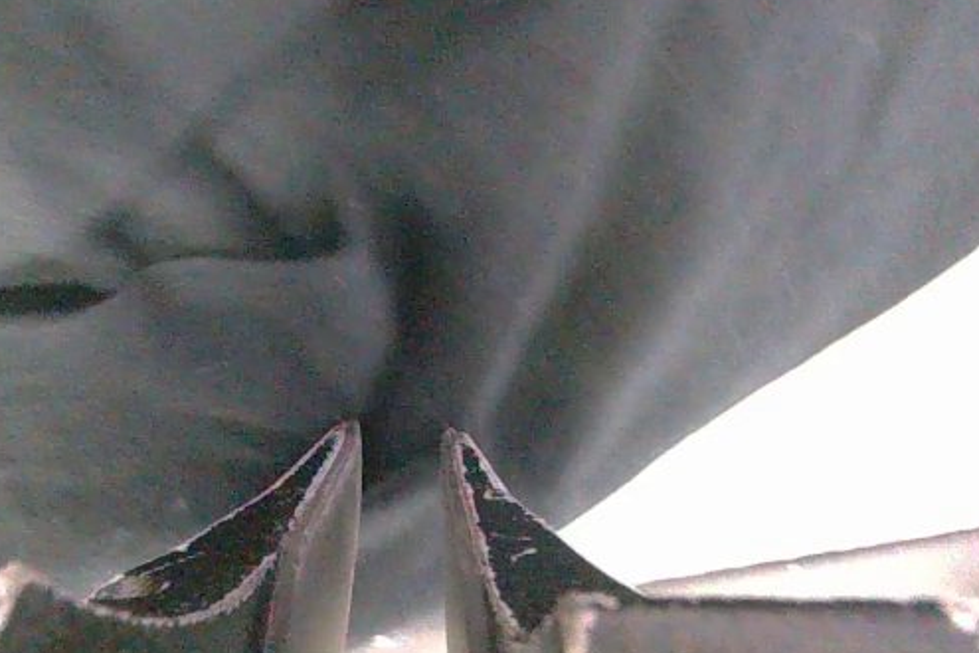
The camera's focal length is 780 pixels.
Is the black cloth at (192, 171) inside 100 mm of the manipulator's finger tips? yes
